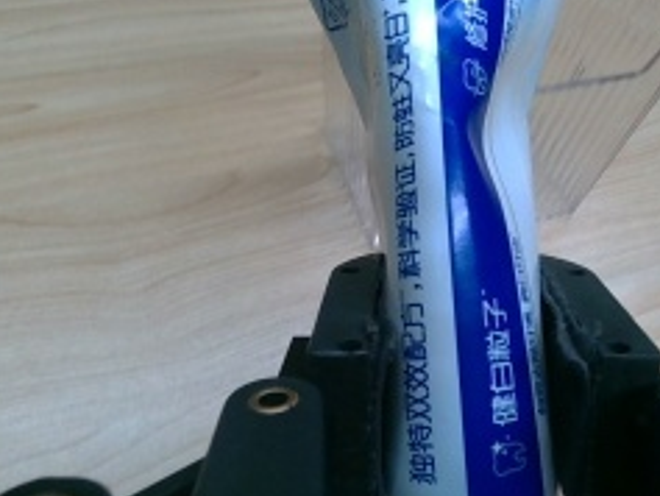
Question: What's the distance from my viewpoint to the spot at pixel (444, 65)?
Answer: around 84 millimetres

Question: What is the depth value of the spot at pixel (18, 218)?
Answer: around 247 millimetres

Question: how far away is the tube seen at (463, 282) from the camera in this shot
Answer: around 80 millimetres

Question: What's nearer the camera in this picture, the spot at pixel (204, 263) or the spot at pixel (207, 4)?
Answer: the spot at pixel (204, 263)

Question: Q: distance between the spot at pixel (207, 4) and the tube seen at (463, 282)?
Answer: around 293 millimetres

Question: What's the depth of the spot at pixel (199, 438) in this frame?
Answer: around 203 millimetres

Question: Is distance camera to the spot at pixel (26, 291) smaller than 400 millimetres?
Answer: yes

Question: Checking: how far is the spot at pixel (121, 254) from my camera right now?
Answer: around 241 millimetres

